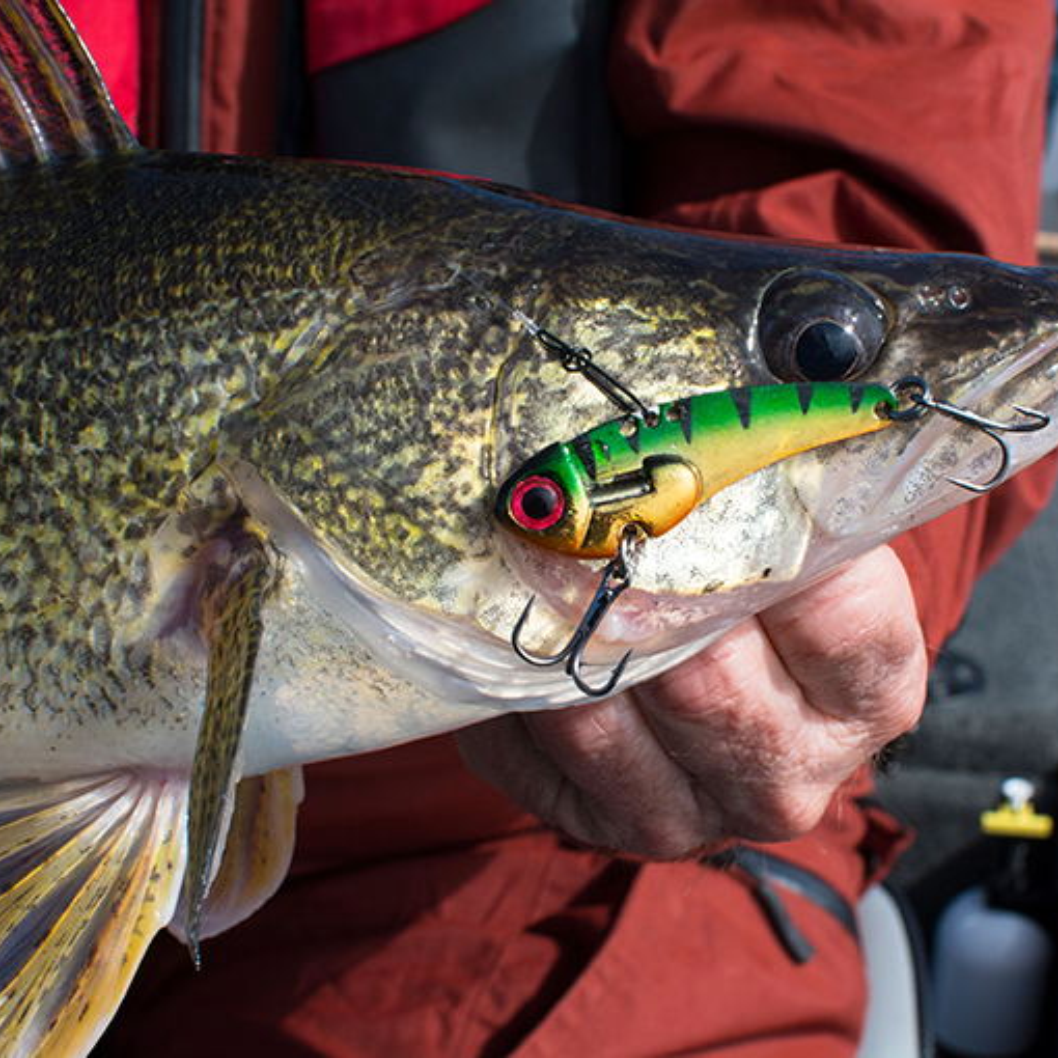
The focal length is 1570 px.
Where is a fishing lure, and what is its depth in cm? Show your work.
Location: (691, 471)
Edge pixels: (521, 538), (1040, 413)
Span in the image = √((1040 - 521)² + (538 - 413)²) = 534 px
Physical span ≈ 9.0 cm
Distance = focal length · physical span / span in the image = 1570 · 9.0 / 534 = 26.5 cm
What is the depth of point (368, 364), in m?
0.286
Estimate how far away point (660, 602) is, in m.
0.277
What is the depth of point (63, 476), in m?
0.293
